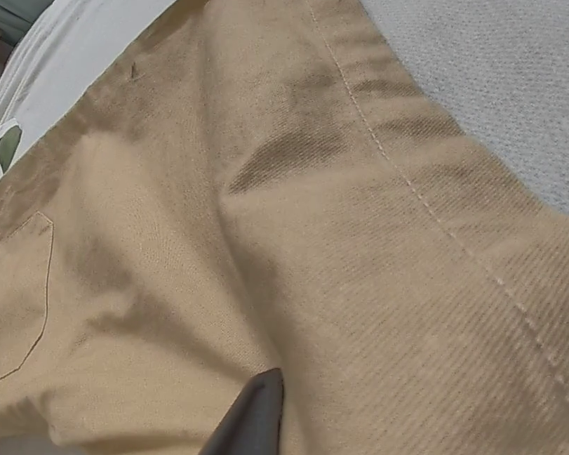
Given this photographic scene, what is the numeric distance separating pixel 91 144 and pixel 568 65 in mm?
242

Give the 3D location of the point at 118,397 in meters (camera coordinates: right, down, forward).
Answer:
(-0.061, 0.064, 0.123)

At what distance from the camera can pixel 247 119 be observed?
0.12 metres

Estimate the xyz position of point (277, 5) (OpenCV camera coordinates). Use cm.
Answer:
(-0.3, -9.4, 13.8)

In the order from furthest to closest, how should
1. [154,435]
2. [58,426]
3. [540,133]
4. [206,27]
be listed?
[206,27] > [58,426] > [154,435] > [540,133]

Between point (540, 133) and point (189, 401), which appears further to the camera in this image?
point (189, 401)

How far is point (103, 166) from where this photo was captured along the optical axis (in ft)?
0.62

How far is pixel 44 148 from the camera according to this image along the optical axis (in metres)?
0.23

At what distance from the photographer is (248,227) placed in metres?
0.10

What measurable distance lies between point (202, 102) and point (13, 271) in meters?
0.20

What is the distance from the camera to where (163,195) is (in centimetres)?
15.3

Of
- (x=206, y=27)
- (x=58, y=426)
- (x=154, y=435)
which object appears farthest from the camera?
(x=206, y=27)

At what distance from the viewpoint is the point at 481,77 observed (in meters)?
0.10

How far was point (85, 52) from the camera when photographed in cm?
39.2

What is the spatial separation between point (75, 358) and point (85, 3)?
64.4 cm

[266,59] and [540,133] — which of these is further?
[266,59]

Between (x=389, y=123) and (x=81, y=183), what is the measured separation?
0.582 ft

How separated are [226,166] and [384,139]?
5.1 cm

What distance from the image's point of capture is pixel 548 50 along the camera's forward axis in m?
0.09

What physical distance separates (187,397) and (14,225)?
0.788ft

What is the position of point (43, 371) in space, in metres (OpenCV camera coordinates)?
(-0.124, 0.077, 0.162)

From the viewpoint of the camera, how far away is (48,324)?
181 mm

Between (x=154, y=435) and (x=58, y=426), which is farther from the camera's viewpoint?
(x=58, y=426)
